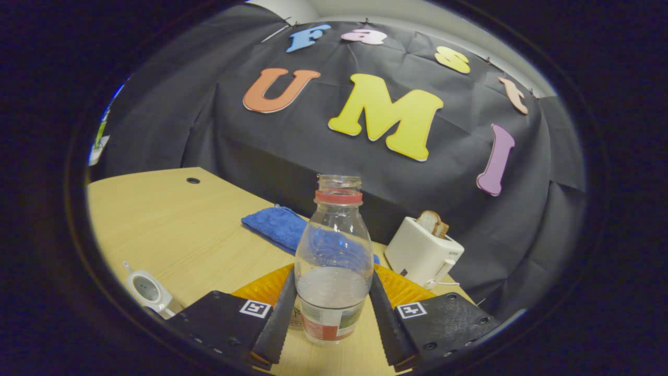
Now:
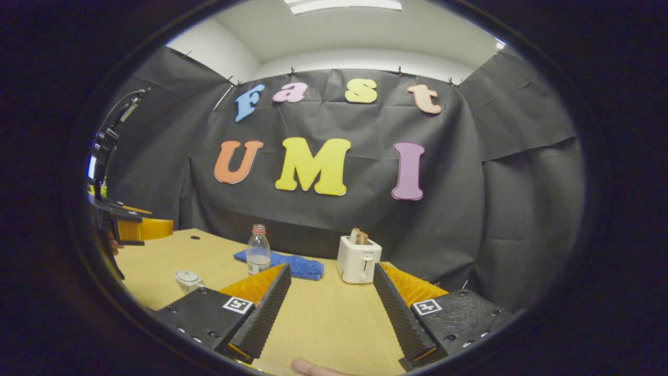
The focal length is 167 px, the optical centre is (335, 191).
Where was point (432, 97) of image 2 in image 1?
[520, 96]
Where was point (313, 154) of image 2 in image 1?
[392, 99]
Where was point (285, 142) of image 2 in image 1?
[354, 76]
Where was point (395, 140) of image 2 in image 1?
[489, 120]
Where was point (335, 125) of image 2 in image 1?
[423, 78]
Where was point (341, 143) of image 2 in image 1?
[431, 98]
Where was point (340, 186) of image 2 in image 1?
[421, 149]
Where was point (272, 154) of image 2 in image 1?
[332, 87]
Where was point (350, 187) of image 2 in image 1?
[434, 154]
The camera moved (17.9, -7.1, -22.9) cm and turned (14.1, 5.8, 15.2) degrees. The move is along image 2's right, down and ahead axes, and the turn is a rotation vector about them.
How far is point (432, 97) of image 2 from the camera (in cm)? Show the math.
Same point in image 1: (520, 96)
Lens distortion: too large to triangulate
Depth by eye ≈ 73.4 cm
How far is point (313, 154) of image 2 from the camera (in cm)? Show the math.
Same point in image 1: (392, 99)
Lens distortion: too large to triangulate
Depth by eye ≈ 82.8 cm
